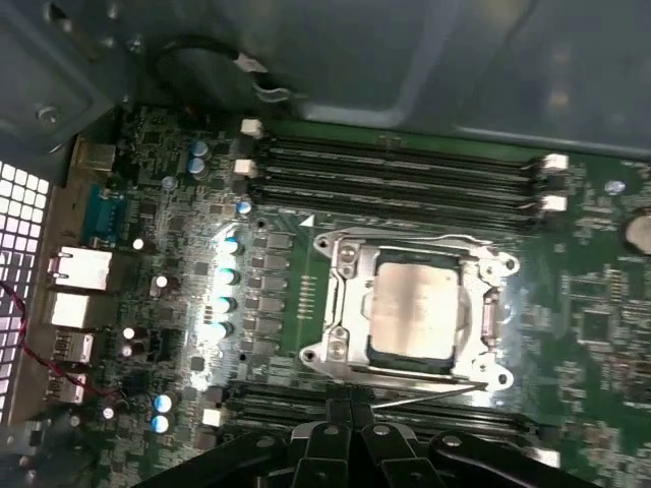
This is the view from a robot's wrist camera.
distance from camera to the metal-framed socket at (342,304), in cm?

19.6 centimeters

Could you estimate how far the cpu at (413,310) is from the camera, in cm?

19.2 centimeters

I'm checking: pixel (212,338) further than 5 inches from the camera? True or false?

true

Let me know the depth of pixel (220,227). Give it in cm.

20.5 centimeters

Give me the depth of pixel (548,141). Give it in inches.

8.1 inches

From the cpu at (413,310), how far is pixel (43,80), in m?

0.171 meters

